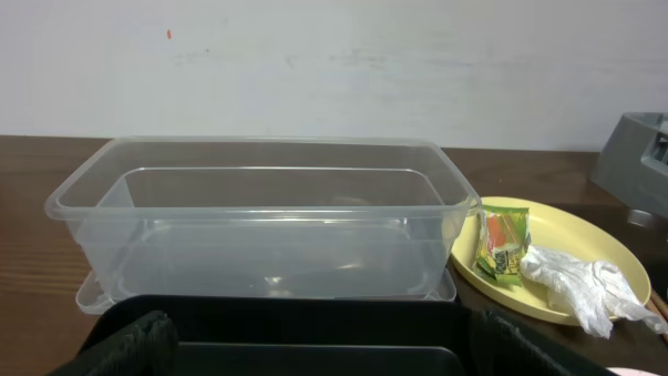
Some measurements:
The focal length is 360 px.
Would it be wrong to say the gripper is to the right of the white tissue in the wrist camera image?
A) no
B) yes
B) yes

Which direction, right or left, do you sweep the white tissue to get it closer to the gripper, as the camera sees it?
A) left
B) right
A) left

